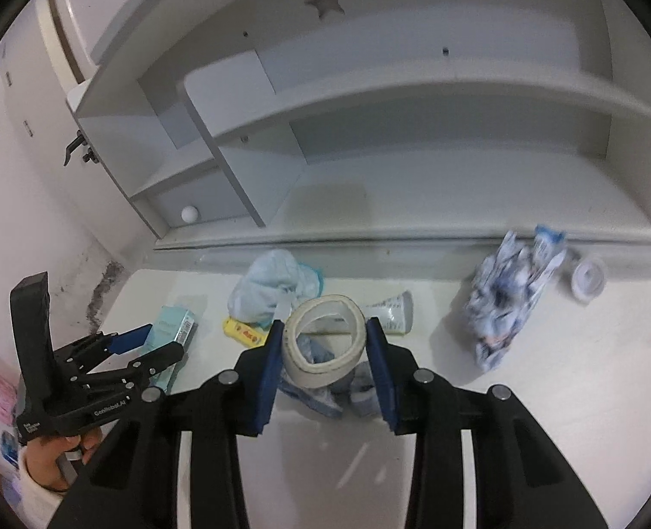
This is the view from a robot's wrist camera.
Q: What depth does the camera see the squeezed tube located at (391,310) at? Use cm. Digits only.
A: 16.0
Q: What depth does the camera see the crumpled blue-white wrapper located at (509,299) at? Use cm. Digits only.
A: 10.4
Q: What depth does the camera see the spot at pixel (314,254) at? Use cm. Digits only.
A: 23.5
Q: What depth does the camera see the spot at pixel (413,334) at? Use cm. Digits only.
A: 15.2
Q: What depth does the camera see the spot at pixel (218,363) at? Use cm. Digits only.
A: 18.6
